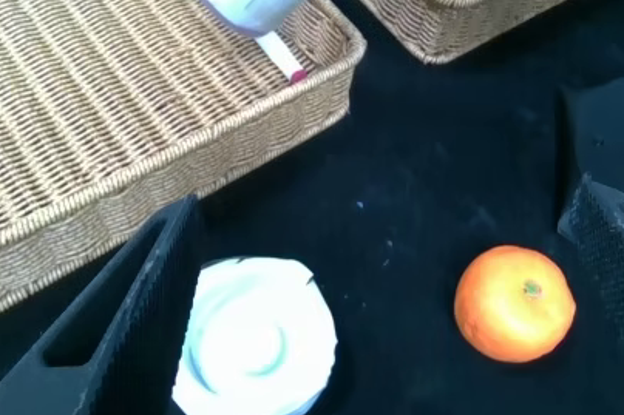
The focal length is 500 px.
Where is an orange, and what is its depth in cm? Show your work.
Location: (515, 304)
Edge pixels: (460, 278), (568, 331)
Apparent size = sqrt((568 - 460)^2 + (331 - 278)^2) = 120 px
True size ≈ 7.3 cm
Depth = focal length * true size / apparent size = 500 * 7.3 / 120 = 30.4 cm
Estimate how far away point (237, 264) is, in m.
0.308
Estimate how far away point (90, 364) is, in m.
0.076
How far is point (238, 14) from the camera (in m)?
0.287
